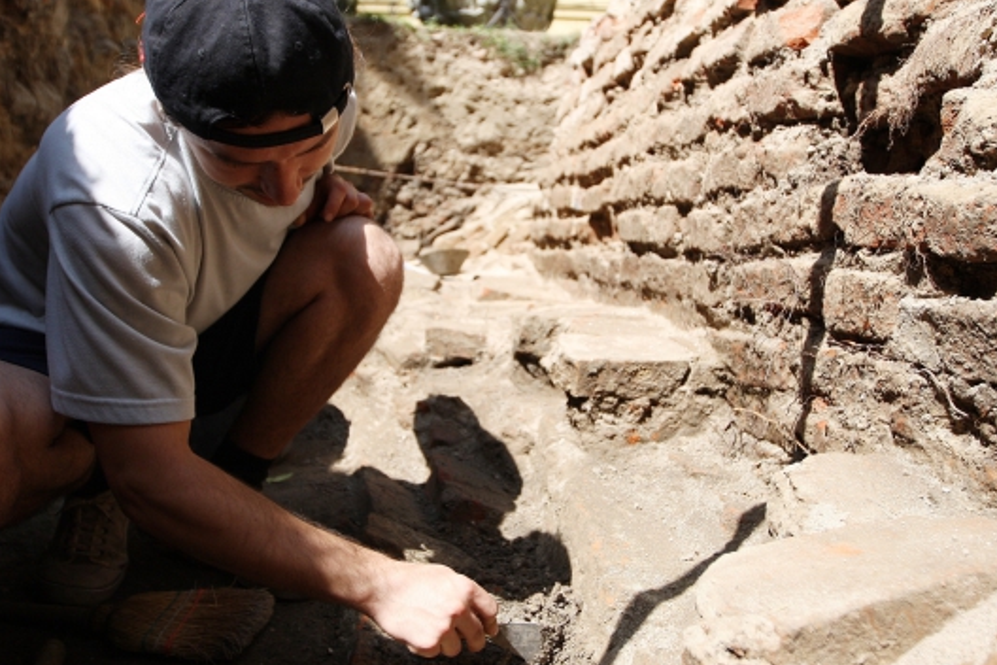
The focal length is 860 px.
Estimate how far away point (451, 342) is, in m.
3.076
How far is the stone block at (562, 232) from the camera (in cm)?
410.9
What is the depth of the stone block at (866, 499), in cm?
138.2
